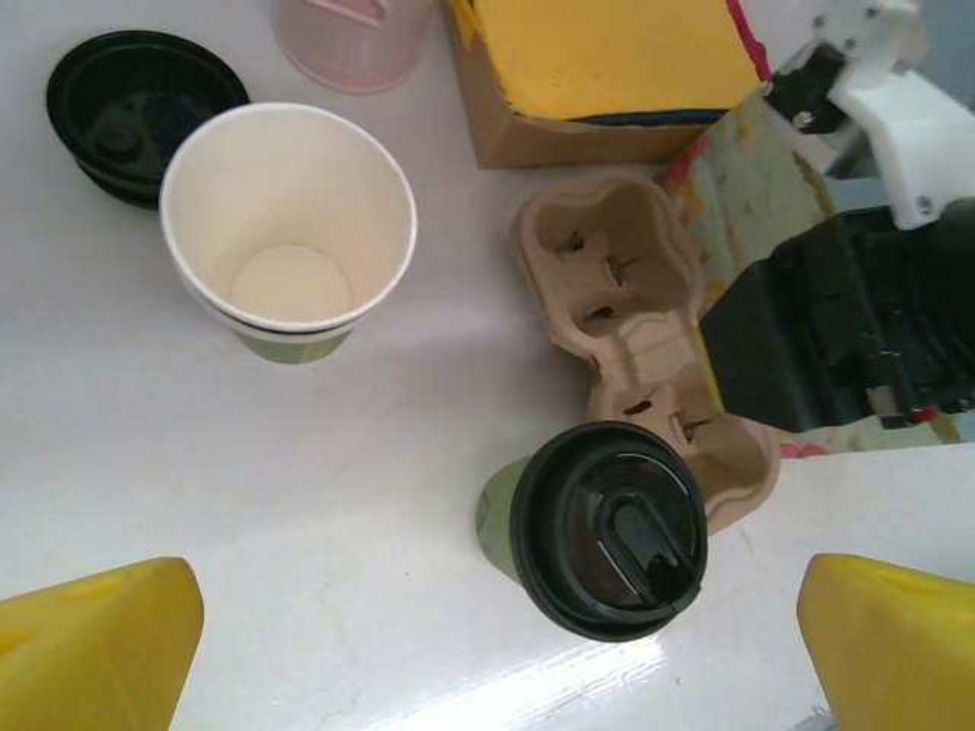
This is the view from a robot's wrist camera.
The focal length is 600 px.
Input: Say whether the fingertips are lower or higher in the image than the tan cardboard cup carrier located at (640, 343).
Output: The fingertips are lower in the image.
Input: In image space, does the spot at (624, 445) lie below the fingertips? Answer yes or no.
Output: No.
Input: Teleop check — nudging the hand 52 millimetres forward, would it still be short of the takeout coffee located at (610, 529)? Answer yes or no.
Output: Yes.
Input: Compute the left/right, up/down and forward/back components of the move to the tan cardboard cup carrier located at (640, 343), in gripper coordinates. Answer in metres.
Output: Move the gripper 0.082 metres right, 0.062 metres down and 0.239 metres forward.
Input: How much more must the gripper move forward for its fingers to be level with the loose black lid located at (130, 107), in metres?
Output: Roughly 0.264 metres ahead of the tips.
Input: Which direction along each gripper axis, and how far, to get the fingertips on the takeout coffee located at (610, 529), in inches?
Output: Measured from the fingertips in the gripper frame, the takeout coffee located at (610, 529) lies 1.8 inches right, 3.5 inches down and 4.5 inches forward.
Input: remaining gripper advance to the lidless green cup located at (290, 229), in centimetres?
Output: The lidless green cup located at (290, 229): 23.1 centimetres.
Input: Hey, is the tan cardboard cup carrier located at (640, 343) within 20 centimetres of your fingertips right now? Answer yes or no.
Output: No.
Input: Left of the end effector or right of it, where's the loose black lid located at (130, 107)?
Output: Easy: left.
